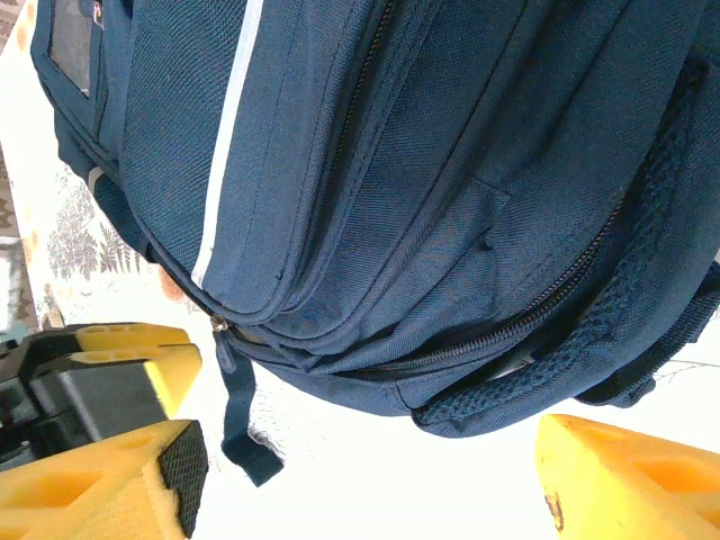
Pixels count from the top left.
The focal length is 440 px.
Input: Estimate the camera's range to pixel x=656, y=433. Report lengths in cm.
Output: It's roughly 17.0 centimeters from the lens.
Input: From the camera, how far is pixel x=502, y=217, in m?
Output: It's about 0.141 meters away.
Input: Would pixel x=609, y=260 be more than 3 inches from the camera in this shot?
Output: Yes.
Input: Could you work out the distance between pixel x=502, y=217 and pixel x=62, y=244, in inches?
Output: About 21.3 inches.
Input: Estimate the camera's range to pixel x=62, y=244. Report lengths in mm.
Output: It's roughly 509 millimeters from the lens.
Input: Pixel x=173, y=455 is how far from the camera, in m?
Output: Looks like 0.080 meters.
